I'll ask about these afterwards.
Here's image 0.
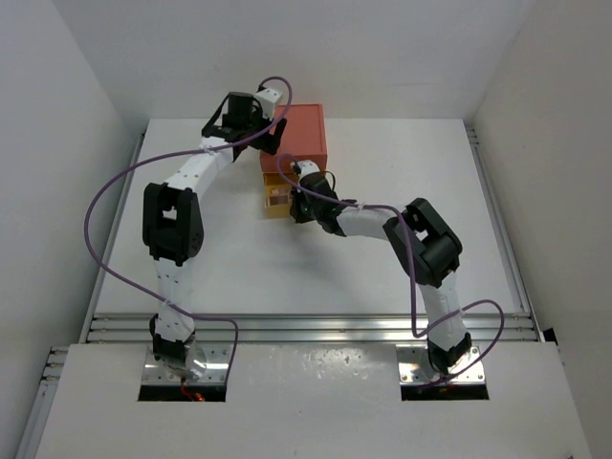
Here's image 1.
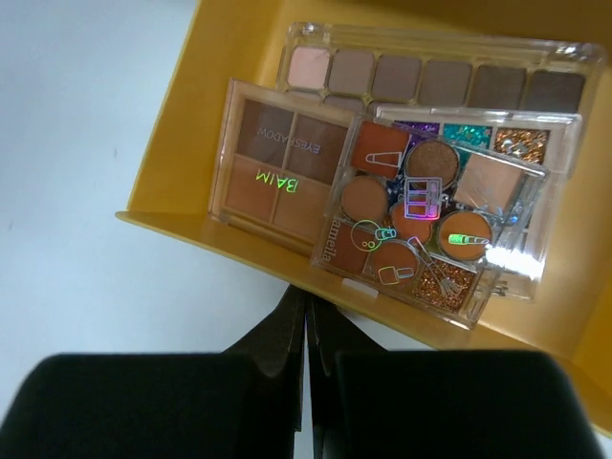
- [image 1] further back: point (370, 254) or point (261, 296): Point (261, 296)
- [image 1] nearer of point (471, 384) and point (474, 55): Point (471, 384)
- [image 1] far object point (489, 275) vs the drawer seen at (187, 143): The drawer seen at (187, 143)
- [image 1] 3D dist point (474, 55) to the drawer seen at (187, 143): 12.2 cm
